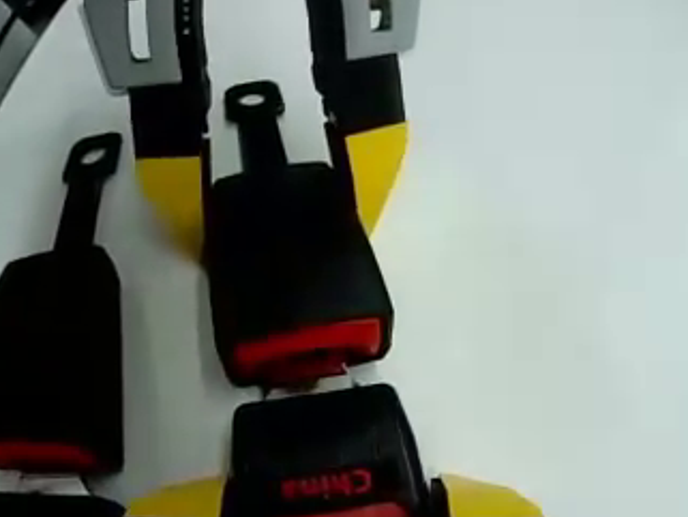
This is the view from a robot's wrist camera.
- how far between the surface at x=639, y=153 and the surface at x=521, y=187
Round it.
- 10 cm
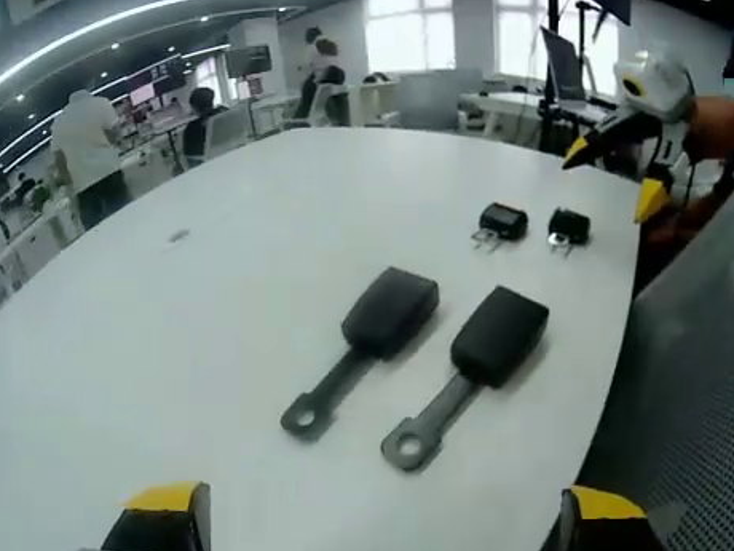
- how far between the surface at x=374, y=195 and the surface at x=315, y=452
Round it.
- 38 cm
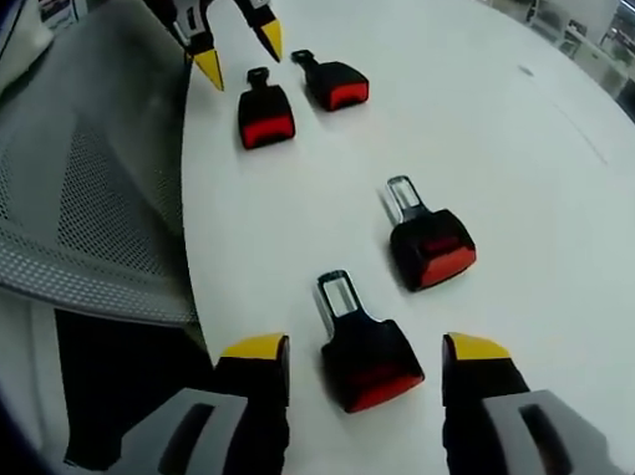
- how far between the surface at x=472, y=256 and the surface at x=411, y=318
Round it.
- 6 cm
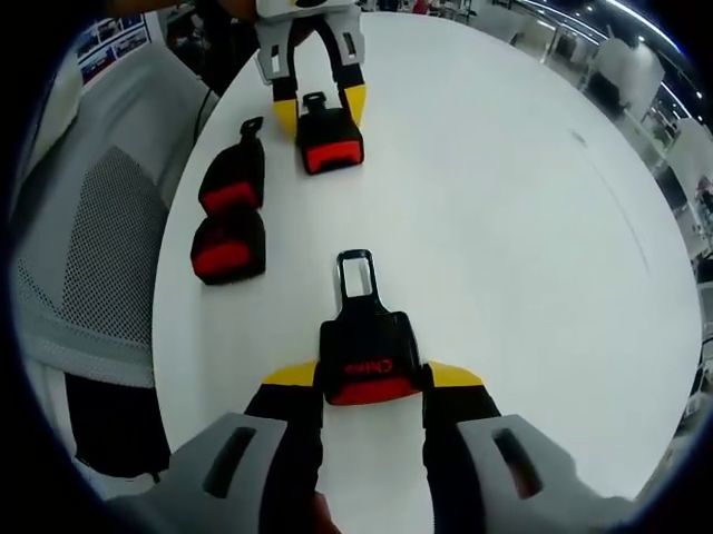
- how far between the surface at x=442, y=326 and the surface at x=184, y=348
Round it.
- 19 cm
